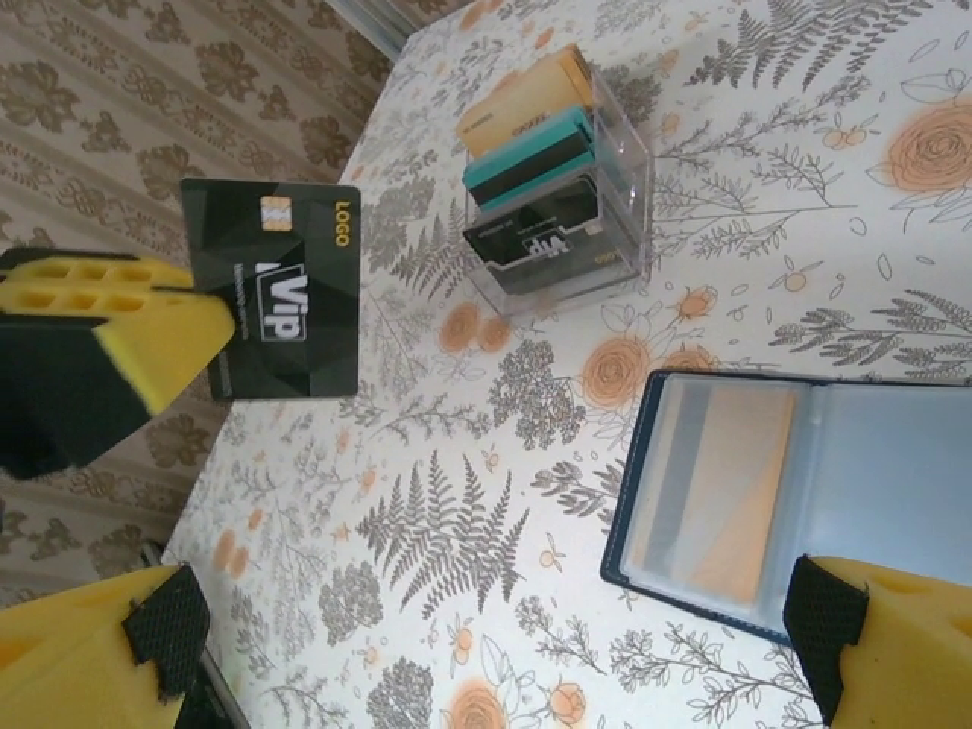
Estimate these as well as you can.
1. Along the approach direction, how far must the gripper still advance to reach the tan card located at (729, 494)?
125 millimetres.
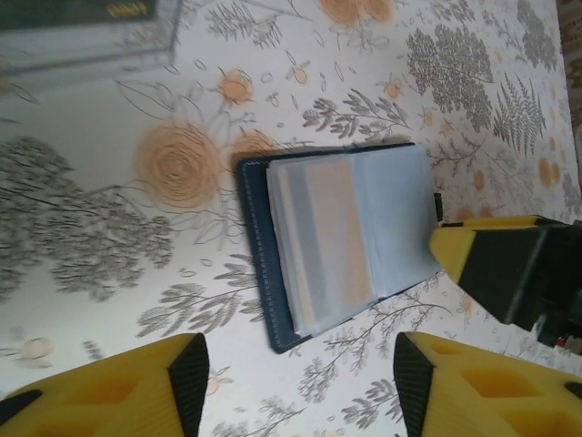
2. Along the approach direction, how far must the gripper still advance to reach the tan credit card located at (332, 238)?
111 millimetres.
